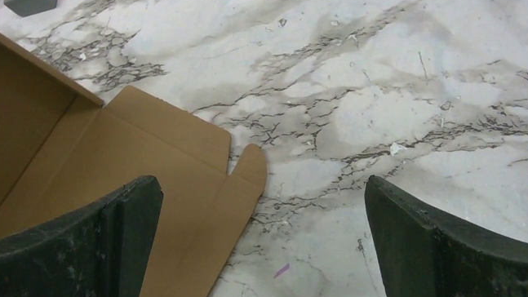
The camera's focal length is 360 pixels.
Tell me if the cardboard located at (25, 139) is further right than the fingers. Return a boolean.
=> False
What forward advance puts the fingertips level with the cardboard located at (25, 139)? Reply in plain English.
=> In the pointing direction, the distance still to close between the jaws and the cardboard located at (25, 139) is 0.093 meters.
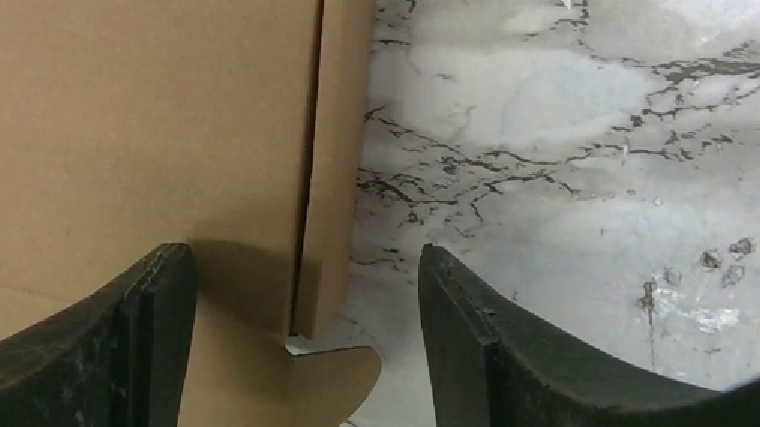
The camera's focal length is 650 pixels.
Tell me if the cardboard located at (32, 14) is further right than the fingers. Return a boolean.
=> False
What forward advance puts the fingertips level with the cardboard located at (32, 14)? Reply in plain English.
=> In the pointing direction, the distance still to close between the jaws and the cardboard located at (32, 14) is 0.047 meters.
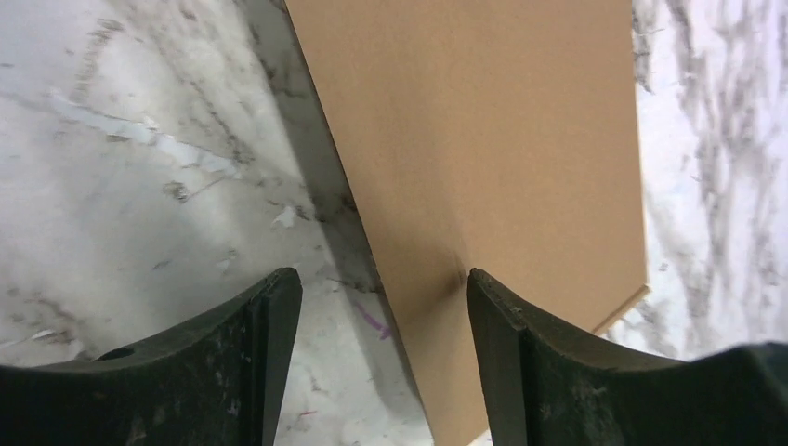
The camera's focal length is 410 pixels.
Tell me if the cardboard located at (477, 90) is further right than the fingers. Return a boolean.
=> True
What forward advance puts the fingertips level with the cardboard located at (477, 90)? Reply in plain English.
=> In the pointing direction, the distance still to close between the jaws and the cardboard located at (477, 90) is 0.055 meters.
